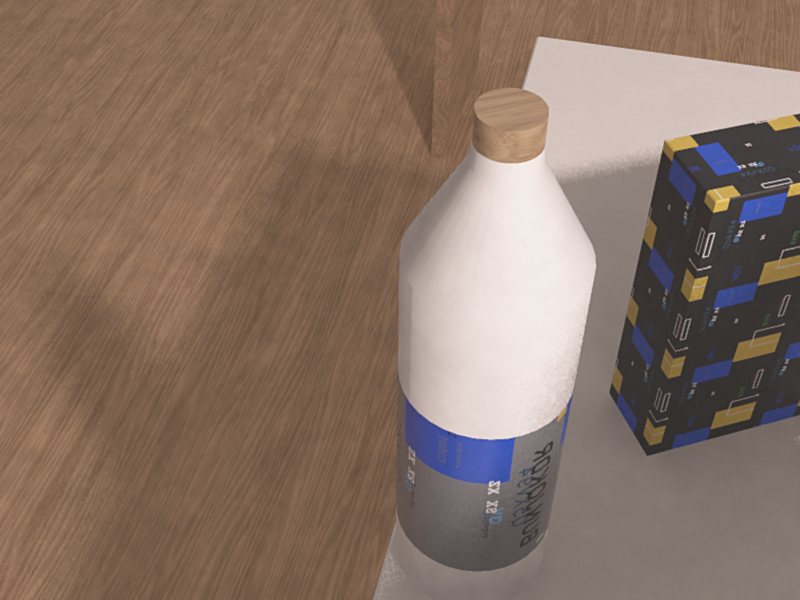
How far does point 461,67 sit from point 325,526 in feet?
3.694

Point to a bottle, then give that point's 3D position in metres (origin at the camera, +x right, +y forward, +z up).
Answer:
(487, 359), at (0.038, 0.484, -0.026)

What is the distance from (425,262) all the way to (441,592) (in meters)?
0.234

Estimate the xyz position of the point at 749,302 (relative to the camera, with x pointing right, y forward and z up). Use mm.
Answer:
(198, 630, -1)

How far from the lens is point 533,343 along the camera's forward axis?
18.86 inches

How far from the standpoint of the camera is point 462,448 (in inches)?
20.88

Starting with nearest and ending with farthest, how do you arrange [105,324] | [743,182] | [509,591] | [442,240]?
[442,240] → [743,182] → [509,591] → [105,324]

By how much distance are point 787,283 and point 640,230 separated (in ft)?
0.800

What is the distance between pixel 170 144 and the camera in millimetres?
2475

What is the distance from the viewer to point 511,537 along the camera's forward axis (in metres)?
0.586

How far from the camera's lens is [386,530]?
176.1 centimetres

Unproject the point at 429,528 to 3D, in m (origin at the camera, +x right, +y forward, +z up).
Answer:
(0.016, 0.590, -0.121)

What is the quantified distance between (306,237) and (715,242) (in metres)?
1.714

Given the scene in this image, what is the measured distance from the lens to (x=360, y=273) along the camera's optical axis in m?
2.183

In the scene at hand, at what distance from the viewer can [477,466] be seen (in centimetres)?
53.7

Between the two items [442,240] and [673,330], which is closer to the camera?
[442,240]

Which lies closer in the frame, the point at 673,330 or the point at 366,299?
the point at 673,330

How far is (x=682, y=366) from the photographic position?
65.2cm
